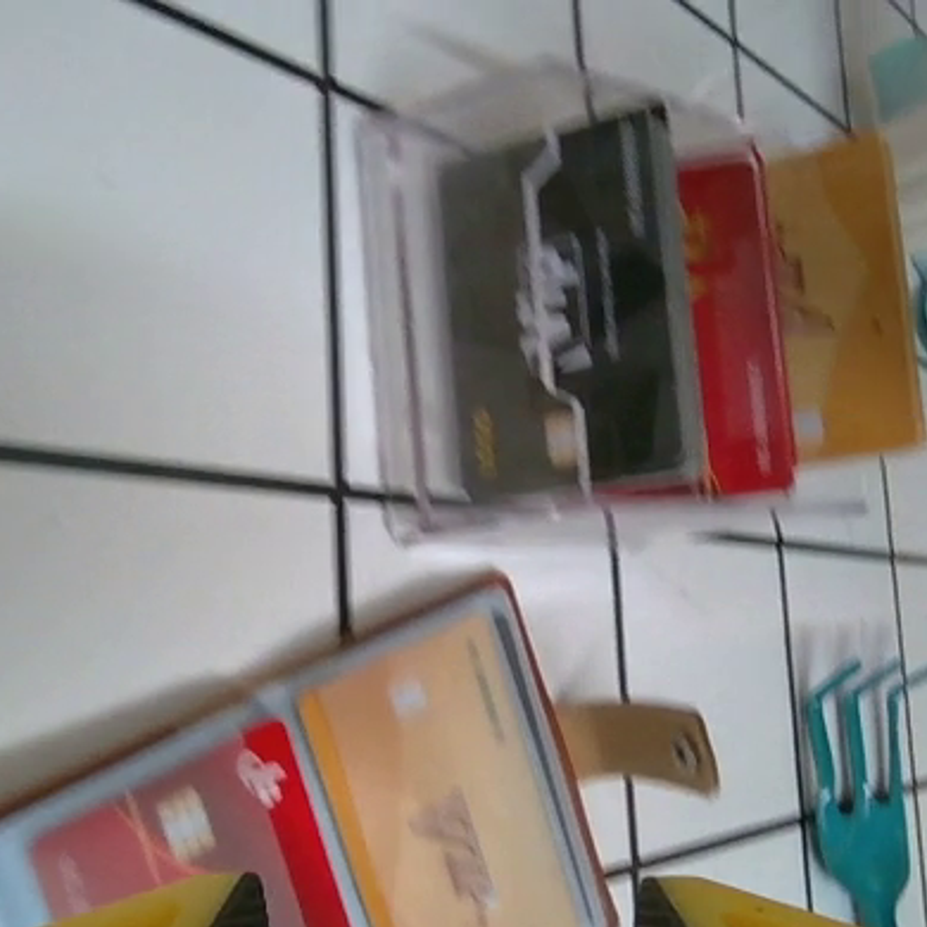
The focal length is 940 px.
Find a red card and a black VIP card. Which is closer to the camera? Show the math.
Red card: pixel (229, 809), depth ≈ 17.2 cm
Black VIP card: pixel (588, 303), depth ≈ 21.7 cm
Comparison: 17.2 < 21.7
Answer: red card
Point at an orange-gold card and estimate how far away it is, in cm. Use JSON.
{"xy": [429, 735], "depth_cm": 20.8}
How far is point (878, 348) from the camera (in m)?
0.242
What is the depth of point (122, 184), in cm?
18.6
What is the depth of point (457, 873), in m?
0.209
